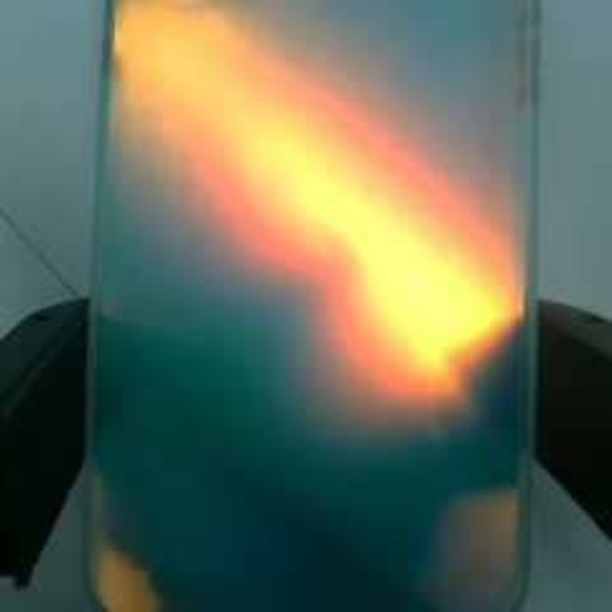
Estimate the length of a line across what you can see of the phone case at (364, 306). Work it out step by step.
Actual span ≈ 6.6 cm
Edge pixels: (93, 306), (531, 306)
Apparent span = 531 − 93 = 438 px
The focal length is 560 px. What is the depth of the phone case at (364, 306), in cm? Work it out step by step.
Distance = focal length × actual span / apparent span = 560 × 6.6 / 438 = 8.4 cm
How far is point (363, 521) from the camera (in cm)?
8.0
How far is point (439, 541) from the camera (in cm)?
8.0
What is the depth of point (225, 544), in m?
0.080
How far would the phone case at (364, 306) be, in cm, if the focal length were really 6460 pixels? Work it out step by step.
Distance = focal length × actual span / apparent span = 6460 × 6.6 / 438 = 97.3 cm
